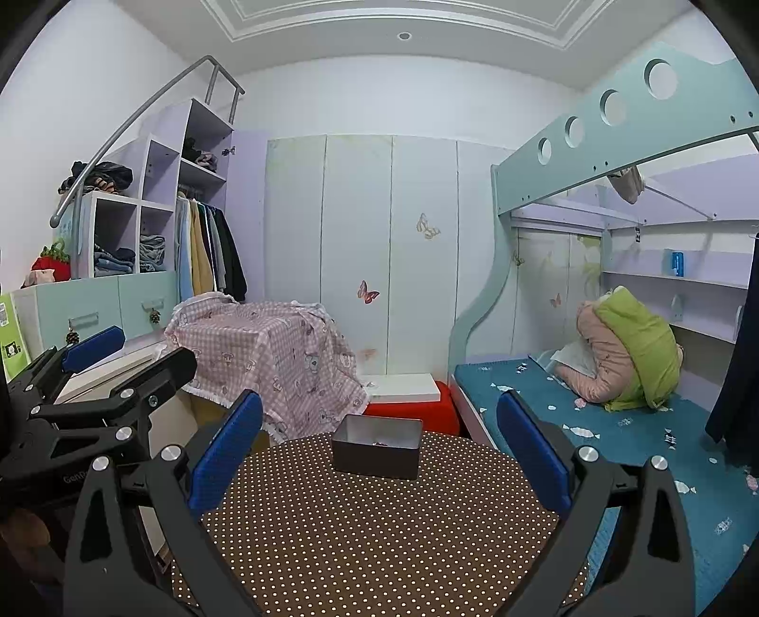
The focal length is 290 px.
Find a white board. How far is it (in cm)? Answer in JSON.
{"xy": [425, 196], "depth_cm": 160.1}
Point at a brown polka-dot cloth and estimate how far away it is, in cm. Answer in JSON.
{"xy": [320, 540], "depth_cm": 28.8}
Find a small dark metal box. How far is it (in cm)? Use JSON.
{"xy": [383, 438], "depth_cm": 51.5}
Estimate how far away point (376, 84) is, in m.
1.49
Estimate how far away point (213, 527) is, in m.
0.27
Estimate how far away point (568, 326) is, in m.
1.69
